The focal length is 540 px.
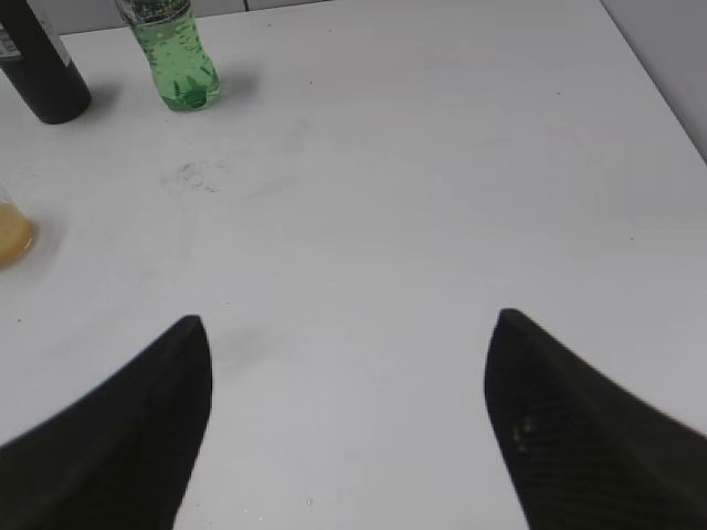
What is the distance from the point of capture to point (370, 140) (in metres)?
0.491

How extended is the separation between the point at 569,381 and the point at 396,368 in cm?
27.3

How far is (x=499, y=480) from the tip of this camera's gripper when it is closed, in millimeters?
233

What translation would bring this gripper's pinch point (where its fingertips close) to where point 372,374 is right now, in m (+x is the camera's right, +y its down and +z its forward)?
(0.012, 0.060, 0.233)

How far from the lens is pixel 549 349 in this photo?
3.94 inches

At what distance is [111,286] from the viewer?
419 millimetres

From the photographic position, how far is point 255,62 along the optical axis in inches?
23.01

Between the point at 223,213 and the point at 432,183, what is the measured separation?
17.6 cm

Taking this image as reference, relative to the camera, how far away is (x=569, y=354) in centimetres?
9.9

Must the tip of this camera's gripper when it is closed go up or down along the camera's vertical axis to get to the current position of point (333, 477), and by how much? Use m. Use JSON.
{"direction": "down", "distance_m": 0.111}

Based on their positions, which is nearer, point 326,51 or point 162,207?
point 162,207

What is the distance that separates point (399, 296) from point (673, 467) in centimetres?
32.2

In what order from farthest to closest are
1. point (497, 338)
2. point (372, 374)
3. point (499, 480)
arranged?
point (372, 374) → point (499, 480) → point (497, 338)

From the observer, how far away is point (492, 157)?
0.464 metres

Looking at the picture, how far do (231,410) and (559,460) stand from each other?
0.960ft

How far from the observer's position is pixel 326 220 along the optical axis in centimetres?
43.9

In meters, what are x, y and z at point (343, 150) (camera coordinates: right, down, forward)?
(-0.012, -0.084, 0.487)

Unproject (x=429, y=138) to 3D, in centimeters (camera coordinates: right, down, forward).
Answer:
(6.5, -9.5, 48.5)

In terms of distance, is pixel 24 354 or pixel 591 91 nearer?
pixel 24 354

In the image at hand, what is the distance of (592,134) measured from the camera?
1.537 feet

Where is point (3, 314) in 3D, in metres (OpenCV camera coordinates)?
(-0.266, 0.053, 0.413)

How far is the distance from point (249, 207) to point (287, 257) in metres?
0.067

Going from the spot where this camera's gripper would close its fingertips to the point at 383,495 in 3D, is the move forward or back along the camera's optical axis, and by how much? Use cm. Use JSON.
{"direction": "forward", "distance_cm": 18.9}

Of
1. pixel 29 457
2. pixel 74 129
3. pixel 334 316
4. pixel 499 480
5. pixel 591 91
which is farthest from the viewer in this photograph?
pixel 74 129

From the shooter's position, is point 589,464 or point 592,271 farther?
point 592,271

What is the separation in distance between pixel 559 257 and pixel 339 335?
0.169 m

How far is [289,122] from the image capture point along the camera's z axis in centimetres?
51.9
